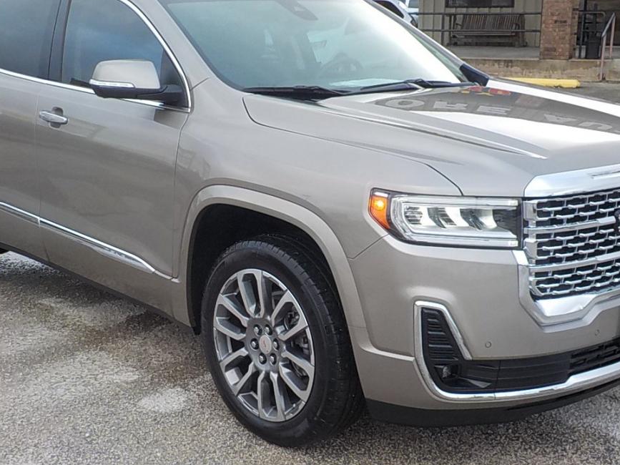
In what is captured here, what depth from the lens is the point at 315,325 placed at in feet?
11.6

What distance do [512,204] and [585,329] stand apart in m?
0.54

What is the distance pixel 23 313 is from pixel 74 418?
160 centimetres

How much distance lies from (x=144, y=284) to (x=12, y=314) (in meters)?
1.53

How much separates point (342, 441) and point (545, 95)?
2.00m

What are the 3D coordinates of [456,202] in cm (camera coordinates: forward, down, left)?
(325, -10, -50)

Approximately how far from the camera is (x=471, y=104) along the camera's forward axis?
13.6 ft

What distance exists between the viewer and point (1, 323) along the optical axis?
17.6 ft

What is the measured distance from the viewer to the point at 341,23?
499 cm

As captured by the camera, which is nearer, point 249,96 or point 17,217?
point 249,96

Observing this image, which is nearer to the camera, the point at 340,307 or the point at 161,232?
the point at 340,307

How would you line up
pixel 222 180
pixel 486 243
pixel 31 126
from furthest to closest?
pixel 31 126 > pixel 222 180 > pixel 486 243

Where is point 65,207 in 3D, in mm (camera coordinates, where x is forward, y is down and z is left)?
(4782, -129, 1244)

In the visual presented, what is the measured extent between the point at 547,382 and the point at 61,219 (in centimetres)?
265

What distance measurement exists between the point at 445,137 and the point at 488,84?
170 centimetres

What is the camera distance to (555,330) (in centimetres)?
329

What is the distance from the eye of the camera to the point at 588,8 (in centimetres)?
2624

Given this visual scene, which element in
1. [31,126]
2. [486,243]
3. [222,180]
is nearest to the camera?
[486,243]

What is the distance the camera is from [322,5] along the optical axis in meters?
5.07

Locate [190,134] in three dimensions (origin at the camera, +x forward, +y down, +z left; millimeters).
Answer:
(4047, -417, 511)

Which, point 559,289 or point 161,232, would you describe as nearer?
point 559,289

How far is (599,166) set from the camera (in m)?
3.44

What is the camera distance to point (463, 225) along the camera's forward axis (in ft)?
10.7
